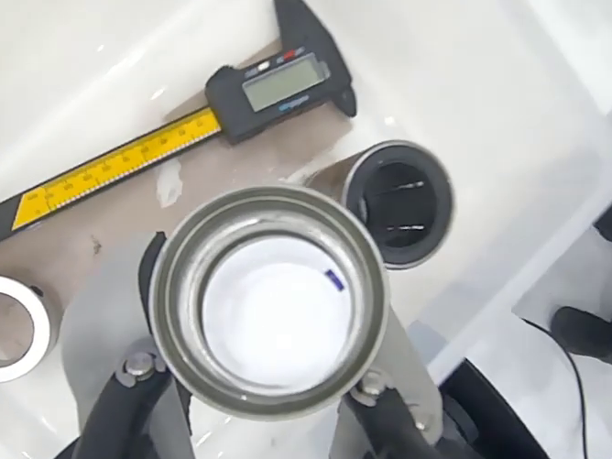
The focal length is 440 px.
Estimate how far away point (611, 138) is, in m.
0.164
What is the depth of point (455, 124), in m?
0.255
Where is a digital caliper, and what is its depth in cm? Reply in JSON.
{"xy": [135, 148], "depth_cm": 21.1}
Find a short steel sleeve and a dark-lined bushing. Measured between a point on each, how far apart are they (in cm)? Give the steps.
Short steel sleeve: at (168, 314), depth ≈ 9.3 cm
Dark-lined bushing: at (398, 216), depth ≈ 18.9 cm
Offset in the image plane ≈ 8.3 cm
Depth offset = 18.9 - 9.3 = 9.6 cm
Total distance = √(offset in the image plane² + depth offset²) = √(8.3² + 9.6²) = 12.7 cm
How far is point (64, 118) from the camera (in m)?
0.213
